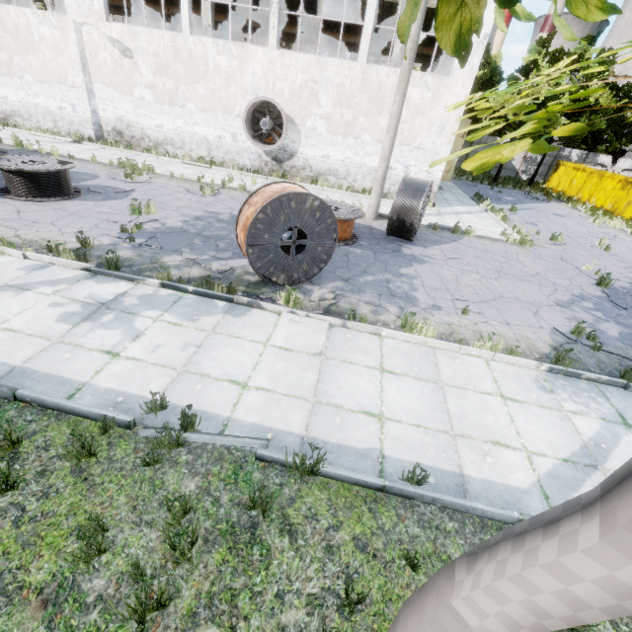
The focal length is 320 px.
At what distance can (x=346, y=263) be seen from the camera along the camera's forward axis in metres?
8.86

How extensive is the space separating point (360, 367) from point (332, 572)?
287 centimetres

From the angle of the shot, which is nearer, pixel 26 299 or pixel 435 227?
pixel 26 299

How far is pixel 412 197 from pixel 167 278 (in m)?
7.54

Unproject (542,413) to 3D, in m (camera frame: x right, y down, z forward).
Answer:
(3.59, 1.54, 5.00)

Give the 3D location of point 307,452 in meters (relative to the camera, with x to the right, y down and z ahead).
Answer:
(-0.10, 1.67, 3.85)

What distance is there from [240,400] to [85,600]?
7.52 ft

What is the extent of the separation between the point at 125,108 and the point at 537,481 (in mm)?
22123

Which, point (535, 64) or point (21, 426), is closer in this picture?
point (21, 426)

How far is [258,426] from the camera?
406 centimetres

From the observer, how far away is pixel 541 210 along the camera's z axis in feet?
67.9

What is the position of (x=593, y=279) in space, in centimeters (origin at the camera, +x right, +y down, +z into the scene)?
(943, -122, 1072)

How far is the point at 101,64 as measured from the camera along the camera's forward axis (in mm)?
15711

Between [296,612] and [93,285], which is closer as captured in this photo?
[296,612]

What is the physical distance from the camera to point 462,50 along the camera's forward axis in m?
1.20

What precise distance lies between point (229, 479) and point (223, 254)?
19.7 feet

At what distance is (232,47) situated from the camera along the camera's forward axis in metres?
14.5

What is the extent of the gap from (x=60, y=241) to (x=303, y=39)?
31.2m

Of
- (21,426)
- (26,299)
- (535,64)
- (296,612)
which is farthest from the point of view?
(535,64)

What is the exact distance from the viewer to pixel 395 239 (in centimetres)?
1127

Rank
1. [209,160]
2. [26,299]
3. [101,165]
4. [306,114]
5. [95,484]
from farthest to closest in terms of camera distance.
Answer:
1. [209,160]
2. [306,114]
3. [101,165]
4. [26,299]
5. [95,484]

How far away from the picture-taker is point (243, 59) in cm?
1463

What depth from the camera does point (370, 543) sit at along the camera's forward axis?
3127 millimetres
